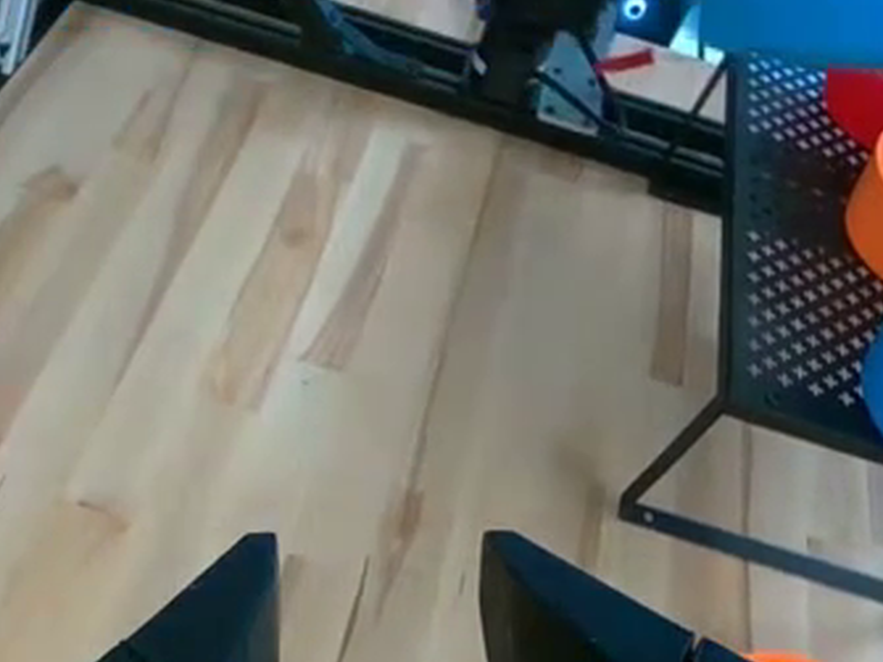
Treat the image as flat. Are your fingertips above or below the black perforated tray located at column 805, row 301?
In the image, the fingertips are below the black perforated tray located at column 805, row 301.
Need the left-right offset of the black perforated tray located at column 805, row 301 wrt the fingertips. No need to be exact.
Roughly 10 in to the right for the black perforated tray located at column 805, row 301.
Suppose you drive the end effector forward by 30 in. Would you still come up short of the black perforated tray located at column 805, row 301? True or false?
false
